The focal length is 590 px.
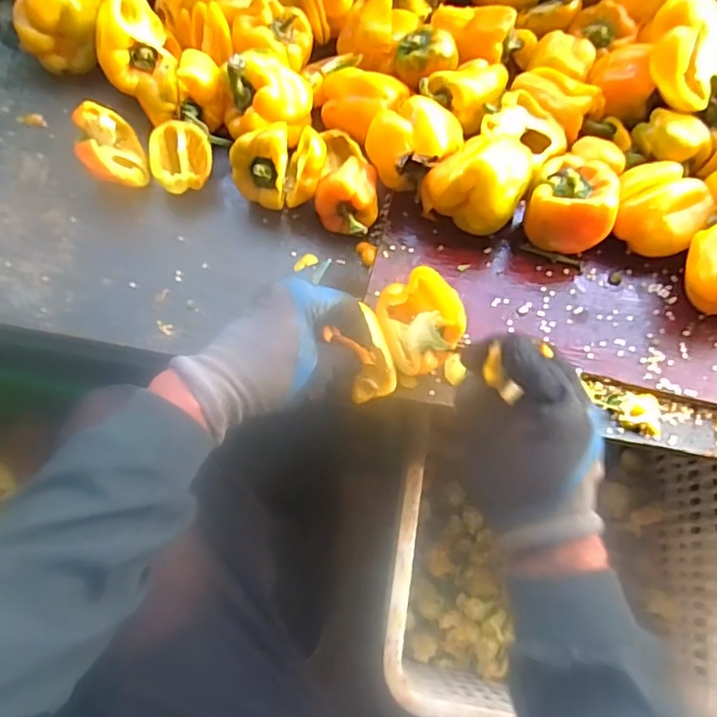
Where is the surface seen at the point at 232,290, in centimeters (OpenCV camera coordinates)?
(-11.4, -6.2, 53.3)

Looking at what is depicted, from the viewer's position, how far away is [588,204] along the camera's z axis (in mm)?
493

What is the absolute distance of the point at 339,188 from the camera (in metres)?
0.521

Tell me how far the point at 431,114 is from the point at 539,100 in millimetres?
115

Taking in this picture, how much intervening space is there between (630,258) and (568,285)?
6.9 cm

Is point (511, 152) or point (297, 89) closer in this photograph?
point (511, 152)

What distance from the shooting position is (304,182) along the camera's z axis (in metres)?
0.541

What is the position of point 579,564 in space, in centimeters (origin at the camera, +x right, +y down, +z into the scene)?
(13.2, 12.3, 35.1)

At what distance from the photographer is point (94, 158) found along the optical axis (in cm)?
53.9

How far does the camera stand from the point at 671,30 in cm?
50.6

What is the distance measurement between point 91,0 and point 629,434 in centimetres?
66.9

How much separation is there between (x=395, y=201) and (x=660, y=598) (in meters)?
0.551

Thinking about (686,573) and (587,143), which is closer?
(587,143)

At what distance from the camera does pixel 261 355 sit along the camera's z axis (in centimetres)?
38.0

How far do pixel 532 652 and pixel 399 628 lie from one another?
0.214m

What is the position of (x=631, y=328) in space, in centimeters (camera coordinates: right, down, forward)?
(24.2, -2.7, 52.0)

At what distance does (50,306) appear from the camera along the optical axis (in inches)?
20.44

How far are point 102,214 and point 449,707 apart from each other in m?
0.553

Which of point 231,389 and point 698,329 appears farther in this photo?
point 698,329

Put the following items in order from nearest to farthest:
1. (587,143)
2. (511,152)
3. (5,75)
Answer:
(511,152)
(587,143)
(5,75)

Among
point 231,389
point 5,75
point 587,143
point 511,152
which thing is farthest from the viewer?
point 5,75

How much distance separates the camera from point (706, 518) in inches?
25.94

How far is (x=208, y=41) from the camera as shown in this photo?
615mm
